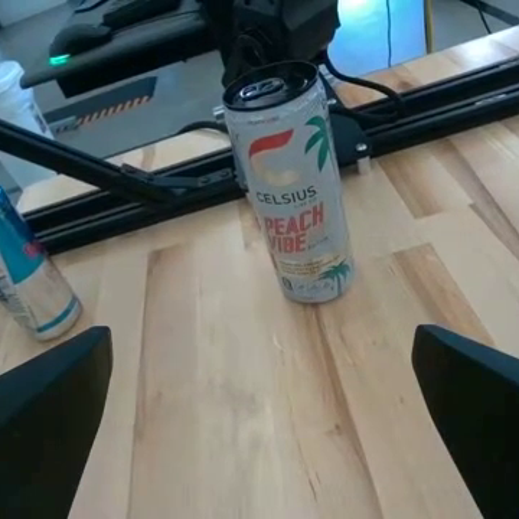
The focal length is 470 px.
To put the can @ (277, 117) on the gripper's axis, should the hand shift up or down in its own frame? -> You'd move up.
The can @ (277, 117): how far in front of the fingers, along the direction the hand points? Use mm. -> That'd be 158 millimeters.
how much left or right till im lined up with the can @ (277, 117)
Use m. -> 0.017 meters to the right or so.
